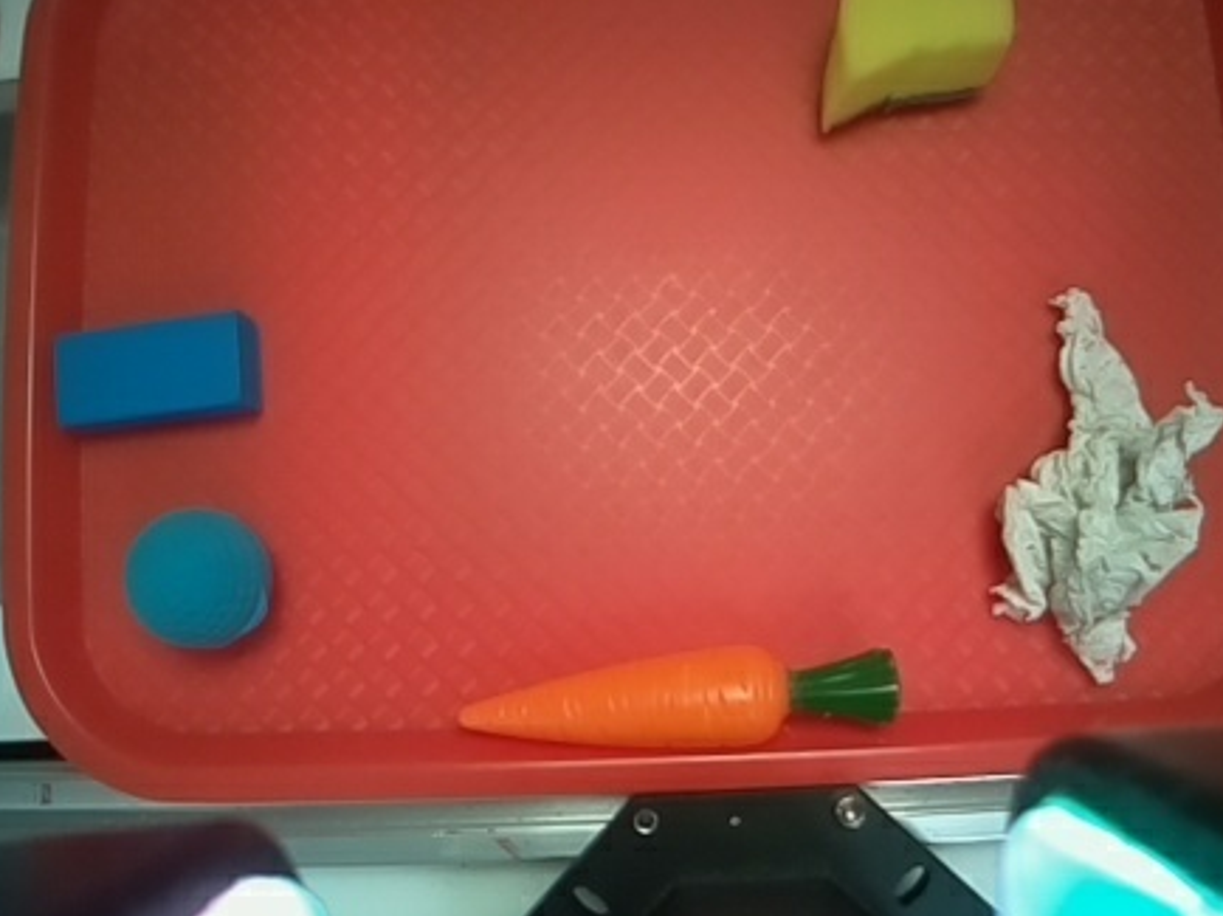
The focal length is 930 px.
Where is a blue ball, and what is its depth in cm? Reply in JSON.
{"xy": [201, 576], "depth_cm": 26.3}
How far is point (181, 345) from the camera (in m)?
0.280
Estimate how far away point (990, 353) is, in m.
0.298
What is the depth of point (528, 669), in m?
0.289
